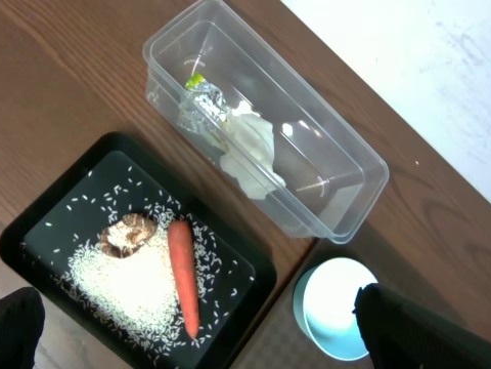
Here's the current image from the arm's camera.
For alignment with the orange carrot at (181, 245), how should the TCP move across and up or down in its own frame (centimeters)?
left: 2.3, down: 16.2
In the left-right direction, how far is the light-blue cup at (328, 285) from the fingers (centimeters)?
right: 17.4
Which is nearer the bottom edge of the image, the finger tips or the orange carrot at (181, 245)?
The finger tips.
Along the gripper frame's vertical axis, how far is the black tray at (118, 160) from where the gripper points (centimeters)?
down: 8.4
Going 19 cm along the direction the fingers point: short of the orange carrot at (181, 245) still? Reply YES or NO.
YES.
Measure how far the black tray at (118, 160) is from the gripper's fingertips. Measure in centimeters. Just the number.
34.4
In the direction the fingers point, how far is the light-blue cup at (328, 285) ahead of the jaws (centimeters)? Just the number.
27.4
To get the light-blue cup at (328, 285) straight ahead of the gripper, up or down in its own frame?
down
